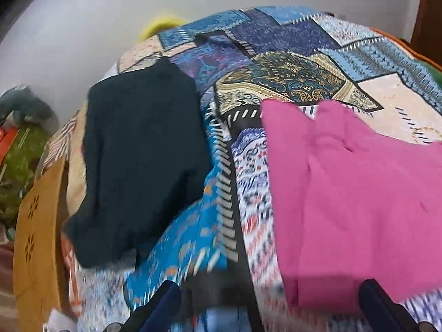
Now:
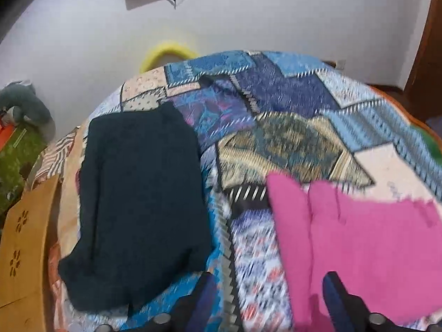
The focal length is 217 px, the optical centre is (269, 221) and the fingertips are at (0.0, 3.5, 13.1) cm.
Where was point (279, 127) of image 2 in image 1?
[276, 62]
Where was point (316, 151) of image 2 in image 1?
[316, 79]
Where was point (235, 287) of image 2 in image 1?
[235, 202]
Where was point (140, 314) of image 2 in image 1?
[147, 263]
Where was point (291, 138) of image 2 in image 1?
[288, 69]
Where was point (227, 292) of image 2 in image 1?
[226, 208]
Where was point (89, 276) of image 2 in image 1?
[94, 230]
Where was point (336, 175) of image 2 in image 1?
[339, 98]
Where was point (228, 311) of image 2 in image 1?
[227, 225]
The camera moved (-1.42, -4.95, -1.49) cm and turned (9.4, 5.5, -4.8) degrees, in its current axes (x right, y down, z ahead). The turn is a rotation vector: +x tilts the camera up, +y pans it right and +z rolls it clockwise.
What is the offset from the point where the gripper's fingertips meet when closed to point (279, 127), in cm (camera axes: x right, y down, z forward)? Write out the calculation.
In image 1: (276, 62)
Lens distortion: too large to triangulate
Depth by eye ≈ 31.9 cm
Right of the camera ≈ 1.7 cm
Down from the camera ≈ -14.8 cm
Offset = (right, down, depth) - fingertips = (1.7, -14.8, 31.9) - (0.0, 3.5, 13.1) = (1.7, -18.3, 18.8) cm
If I closed now, would that point be between the fingertips? no
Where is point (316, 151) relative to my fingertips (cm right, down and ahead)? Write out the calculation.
In image 1: (316, 79)
Lens distortion: too large to triangulate
Depth by eye ≈ 30.9 cm
Right of the camera ≈ 7.1 cm
Down from the camera ≈ -10.5 cm
Offset = (right, down, depth) - fingertips = (7.1, -10.5, 30.9) - (0.0, 3.5, 13.1) = (7.1, -14.0, 17.8) cm
If I closed now, would that point be between the fingertips? no
